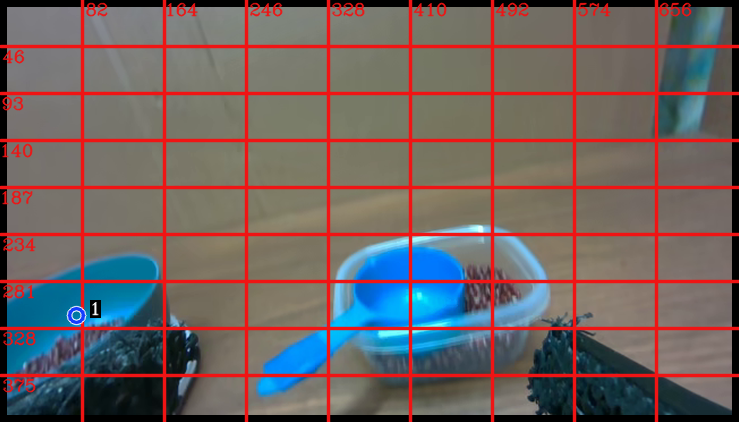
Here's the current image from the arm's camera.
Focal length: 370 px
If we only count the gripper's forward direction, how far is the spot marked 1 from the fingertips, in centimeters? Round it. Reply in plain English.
Roughly 21 cm ahead of the tips.
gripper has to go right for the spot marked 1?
Nope.
